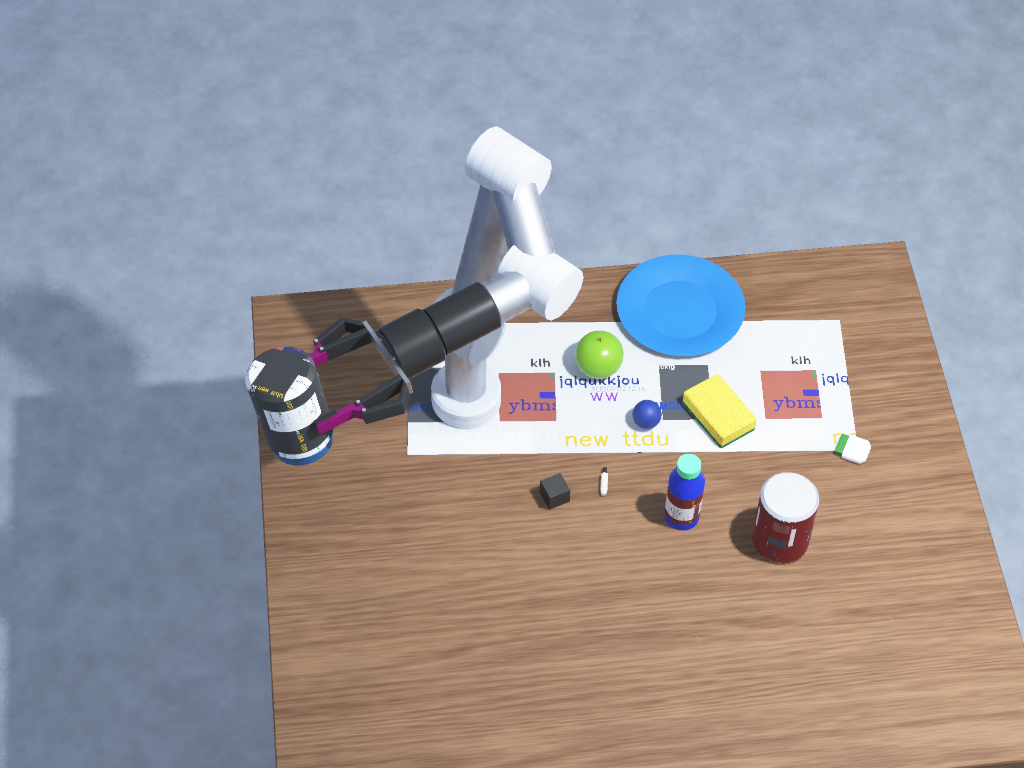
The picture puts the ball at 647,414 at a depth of 2.71m.
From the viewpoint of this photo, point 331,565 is 2.61m away.
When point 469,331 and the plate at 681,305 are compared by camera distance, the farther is the plate at 681,305.
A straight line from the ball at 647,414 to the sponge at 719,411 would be 0.10m long.
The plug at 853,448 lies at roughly 2.71m from the camera.
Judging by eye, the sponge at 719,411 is 2.72m from the camera.
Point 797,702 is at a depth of 2.50m.
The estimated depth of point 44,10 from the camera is 4.06m.
